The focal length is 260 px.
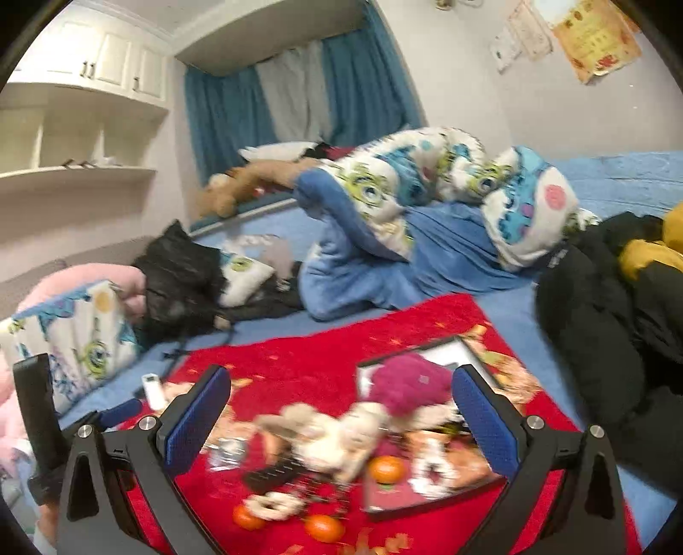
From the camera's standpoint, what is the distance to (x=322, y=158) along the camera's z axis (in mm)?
1208

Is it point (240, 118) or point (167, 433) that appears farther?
point (240, 118)

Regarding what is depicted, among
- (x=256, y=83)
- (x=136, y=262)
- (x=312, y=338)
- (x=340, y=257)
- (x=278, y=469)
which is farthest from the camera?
(x=256, y=83)

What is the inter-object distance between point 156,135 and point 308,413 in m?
1.963

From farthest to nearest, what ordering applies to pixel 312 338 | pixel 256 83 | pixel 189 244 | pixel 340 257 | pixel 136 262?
pixel 256 83 > pixel 189 244 > pixel 136 262 > pixel 340 257 > pixel 312 338

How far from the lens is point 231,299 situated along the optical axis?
47.32 inches

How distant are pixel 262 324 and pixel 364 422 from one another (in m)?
0.797

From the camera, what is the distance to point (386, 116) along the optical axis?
159.6 cm

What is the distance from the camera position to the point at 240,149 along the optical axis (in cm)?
172.7

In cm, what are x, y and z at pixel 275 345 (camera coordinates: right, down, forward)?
(-19.1, 16.4, 74.4)

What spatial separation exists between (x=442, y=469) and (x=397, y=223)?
781mm

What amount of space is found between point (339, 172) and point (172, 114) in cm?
142.5

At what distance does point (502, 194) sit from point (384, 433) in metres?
0.794

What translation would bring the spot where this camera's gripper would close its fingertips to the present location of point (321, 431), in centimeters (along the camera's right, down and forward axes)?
(-2.4, 13.3, 15.3)

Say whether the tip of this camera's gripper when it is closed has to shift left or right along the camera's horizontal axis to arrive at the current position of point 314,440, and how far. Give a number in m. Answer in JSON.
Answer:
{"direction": "left", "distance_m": 0.032}

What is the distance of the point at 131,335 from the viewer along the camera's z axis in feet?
2.655

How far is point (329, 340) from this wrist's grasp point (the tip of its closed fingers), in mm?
586

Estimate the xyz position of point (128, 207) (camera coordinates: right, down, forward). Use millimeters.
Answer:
(-1428, -554, 1270)

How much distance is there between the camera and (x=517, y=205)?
641 mm

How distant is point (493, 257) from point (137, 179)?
205.5 cm

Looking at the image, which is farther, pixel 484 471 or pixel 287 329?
pixel 287 329

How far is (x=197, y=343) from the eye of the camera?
0.912 m

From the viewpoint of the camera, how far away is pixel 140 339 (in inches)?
33.58

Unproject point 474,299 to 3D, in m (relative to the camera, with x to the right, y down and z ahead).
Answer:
(0.393, 0.028, 0.700)

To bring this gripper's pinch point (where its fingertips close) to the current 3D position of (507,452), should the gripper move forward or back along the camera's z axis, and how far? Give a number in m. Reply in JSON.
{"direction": "back", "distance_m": 0.072}

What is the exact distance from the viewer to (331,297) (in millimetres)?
867
